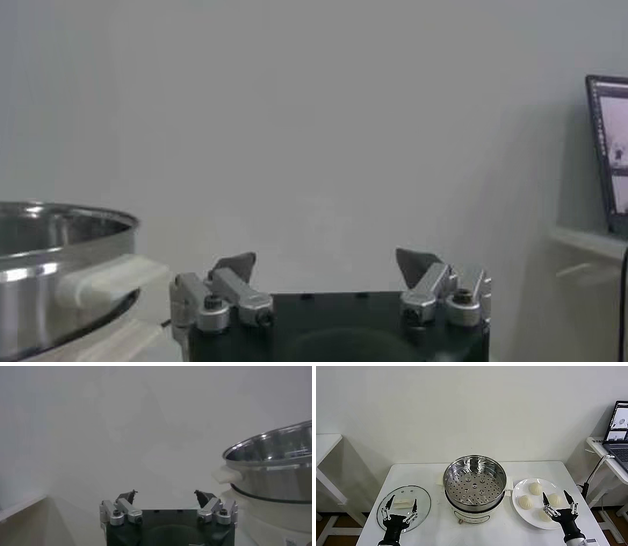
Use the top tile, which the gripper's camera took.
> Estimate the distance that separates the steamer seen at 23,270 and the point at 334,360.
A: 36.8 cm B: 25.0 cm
B: 25.0 cm
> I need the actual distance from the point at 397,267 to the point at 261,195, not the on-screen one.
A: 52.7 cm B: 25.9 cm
B: 25.9 cm
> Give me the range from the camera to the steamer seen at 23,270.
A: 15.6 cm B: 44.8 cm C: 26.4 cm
C: 26.4 cm
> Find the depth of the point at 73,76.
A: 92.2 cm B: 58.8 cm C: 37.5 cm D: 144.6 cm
B: 58.8 cm
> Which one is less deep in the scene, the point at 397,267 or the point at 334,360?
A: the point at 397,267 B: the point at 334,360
B: the point at 334,360
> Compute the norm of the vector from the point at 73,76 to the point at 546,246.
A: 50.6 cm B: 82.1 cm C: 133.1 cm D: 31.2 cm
B: 82.1 cm
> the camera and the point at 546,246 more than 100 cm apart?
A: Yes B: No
B: No
